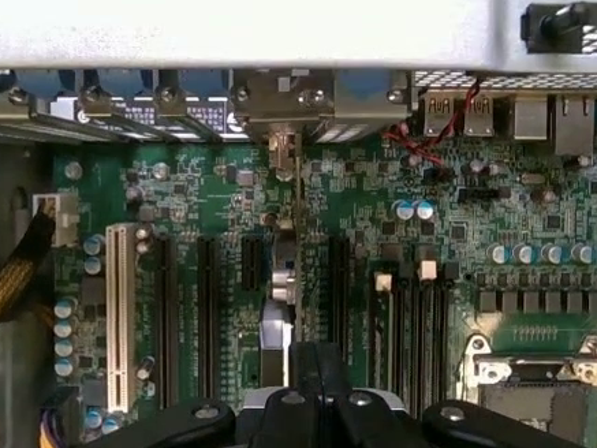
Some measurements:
<question>How much depth separates point <22, 15> from point <459, 99>? Measure in m.</question>
<answer>I'd say 0.141 metres.</answer>
<question>Find the distance between point <507, 400> and the camera. Measure in m.</question>
<answer>I'd estimate 0.265 metres.</answer>
<question>Can you tell how far point <257, 208> is from the camera? Measure in m.</question>
<answer>0.254 metres, roughly.</answer>
<question>How far does point <219, 183> lie from the point of view of this shot? Measure in m.</question>
<answer>Close to 0.253 metres.</answer>
<question>Who's farther from the camera here, point <586, 40> or point <150, 395>?</question>
<answer>Point <150, 395> is farther.</answer>
